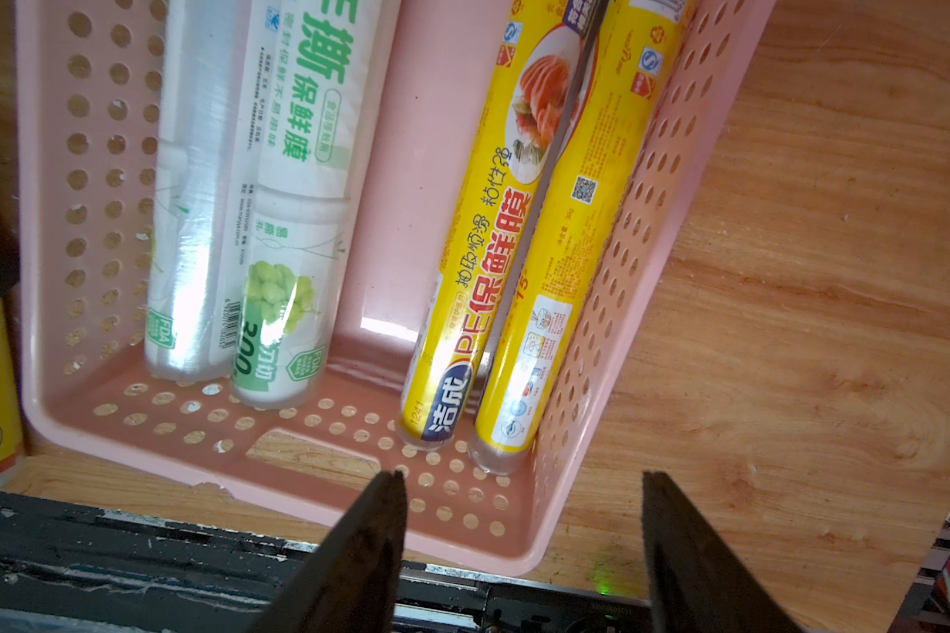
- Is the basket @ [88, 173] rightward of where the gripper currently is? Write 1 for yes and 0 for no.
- 0
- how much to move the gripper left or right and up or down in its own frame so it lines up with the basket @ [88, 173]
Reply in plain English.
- The alignment correction needed for the basket @ [88, 173] in the end effector's frame is 199 millimetres to the left and 47 millimetres up.
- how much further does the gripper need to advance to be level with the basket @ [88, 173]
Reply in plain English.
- Moving straight along its axis, the tool tip reaches the level of the basket @ [88, 173] after 111 millimetres.
